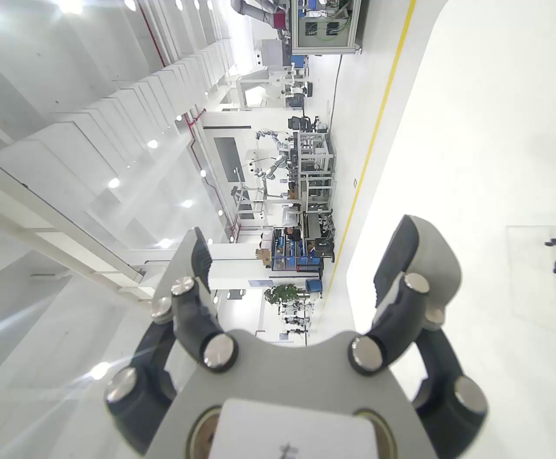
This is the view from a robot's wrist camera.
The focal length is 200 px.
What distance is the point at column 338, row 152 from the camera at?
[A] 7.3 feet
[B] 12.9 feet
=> B
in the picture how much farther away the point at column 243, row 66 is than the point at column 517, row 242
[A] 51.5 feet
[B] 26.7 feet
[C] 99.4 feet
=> B
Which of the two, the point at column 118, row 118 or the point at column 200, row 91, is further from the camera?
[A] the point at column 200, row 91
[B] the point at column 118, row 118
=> A
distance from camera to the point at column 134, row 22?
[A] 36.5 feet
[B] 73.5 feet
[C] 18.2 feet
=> C
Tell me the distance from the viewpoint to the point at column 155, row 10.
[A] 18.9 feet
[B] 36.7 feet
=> A
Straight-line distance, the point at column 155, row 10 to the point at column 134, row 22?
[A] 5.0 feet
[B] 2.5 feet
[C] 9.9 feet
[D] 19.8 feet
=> B
